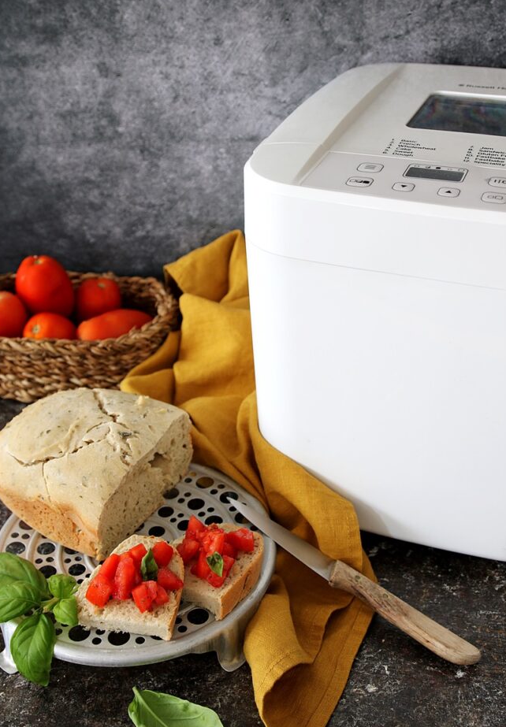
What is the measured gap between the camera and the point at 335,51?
1113 millimetres

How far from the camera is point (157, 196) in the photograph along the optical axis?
1310 millimetres

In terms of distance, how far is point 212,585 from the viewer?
2.71 ft

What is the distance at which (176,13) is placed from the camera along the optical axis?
1155 millimetres

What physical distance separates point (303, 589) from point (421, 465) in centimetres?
20

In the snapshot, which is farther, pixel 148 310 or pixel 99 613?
pixel 148 310

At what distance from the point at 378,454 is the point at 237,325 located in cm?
37

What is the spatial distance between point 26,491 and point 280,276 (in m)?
0.39

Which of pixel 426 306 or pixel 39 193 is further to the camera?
pixel 39 193

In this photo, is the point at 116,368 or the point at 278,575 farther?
the point at 116,368

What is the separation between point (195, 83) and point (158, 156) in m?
0.13

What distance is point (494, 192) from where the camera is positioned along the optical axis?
2.41 feet

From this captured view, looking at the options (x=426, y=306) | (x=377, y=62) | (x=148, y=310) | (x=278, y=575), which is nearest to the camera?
(x=426, y=306)

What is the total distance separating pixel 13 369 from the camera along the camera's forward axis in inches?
47.3

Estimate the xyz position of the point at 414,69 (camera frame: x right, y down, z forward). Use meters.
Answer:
(0.20, -0.37, 1.04)

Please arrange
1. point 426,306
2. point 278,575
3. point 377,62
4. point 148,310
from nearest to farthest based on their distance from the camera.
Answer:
1. point 426,306
2. point 278,575
3. point 377,62
4. point 148,310

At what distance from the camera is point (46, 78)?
1.26 meters

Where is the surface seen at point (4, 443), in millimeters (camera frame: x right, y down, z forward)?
(-298, 96, 975)

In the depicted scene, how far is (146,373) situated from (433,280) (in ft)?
1.84

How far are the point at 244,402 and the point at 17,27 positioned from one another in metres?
0.67

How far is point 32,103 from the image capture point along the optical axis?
1.28 m

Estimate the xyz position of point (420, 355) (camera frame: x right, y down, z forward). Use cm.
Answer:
(16, -1, 79)

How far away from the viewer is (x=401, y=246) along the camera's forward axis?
0.74 meters
